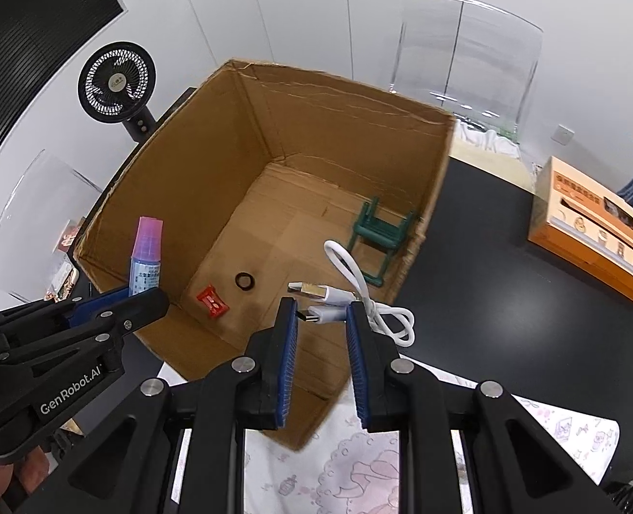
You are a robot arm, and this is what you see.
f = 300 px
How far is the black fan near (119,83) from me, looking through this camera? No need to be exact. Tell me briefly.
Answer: Depth: 56 centimetres.
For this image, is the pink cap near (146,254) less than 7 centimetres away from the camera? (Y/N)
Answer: N
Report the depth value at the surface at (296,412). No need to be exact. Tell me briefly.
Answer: 24 centimetres or so.
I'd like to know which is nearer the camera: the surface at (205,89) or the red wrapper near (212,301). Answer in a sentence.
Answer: The surface at (205,89) is the nearer one.
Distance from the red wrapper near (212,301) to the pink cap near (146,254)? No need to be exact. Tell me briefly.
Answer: Estimated: 26 centimetres.
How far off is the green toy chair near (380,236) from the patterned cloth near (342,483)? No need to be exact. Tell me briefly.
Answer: Approximately 34 centimetres.
